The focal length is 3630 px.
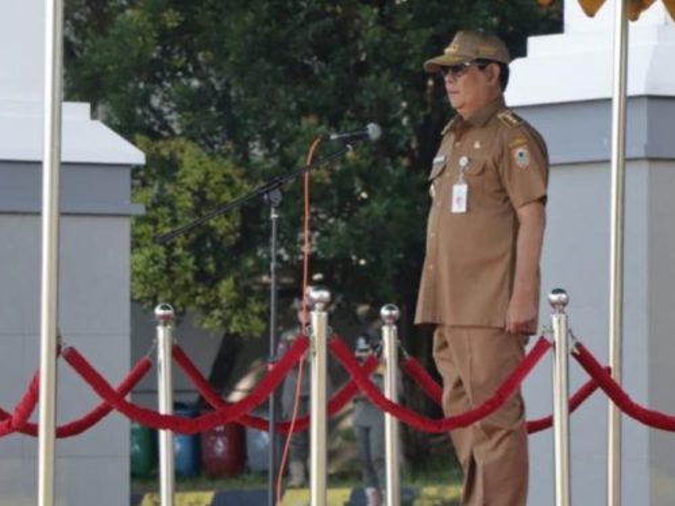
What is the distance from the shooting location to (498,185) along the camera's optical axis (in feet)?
41.7

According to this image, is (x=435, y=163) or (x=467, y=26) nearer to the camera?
(x=435, y=163)

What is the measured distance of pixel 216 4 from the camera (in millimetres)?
30364

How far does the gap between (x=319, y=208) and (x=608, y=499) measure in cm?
1769

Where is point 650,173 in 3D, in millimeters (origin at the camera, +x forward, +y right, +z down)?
(14198, 1223, -312)

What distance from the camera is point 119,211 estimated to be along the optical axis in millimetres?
16023

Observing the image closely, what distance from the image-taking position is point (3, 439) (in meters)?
15.5

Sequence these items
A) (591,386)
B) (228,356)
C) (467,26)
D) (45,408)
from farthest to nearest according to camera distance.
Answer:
1. (228,356)
2. (467,26)
3. (591,386)
4. (45,408)

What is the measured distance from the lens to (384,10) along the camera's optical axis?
99.8ft

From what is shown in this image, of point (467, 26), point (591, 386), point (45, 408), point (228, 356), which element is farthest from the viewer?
point (228, 356)

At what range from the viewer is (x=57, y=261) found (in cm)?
1125

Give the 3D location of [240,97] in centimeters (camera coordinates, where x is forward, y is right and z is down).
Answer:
(3074, -82, -131)

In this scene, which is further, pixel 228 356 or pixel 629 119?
pixel 228 356

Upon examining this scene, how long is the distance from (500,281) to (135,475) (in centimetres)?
2106

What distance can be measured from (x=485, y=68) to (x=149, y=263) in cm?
1810

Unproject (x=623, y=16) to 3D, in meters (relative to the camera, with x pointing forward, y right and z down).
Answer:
(13.15, 1.03, -0.86)

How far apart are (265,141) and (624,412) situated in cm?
1820

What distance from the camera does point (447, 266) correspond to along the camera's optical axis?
12.7 metres

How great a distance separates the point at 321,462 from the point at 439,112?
63.1 ft

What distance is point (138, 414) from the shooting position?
12204 millimetres

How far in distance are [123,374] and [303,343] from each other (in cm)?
406

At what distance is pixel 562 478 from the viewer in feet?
41.6

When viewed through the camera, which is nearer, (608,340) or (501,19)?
(608,340)
